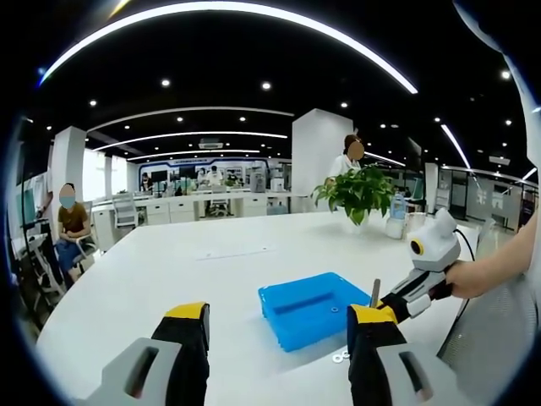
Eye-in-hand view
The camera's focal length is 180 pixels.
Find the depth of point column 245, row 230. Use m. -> 0.86
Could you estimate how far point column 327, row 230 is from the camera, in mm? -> 875
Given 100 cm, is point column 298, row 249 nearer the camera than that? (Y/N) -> Y.
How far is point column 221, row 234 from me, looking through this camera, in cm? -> 78
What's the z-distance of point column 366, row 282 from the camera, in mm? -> 396
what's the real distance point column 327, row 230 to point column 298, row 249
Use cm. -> 30
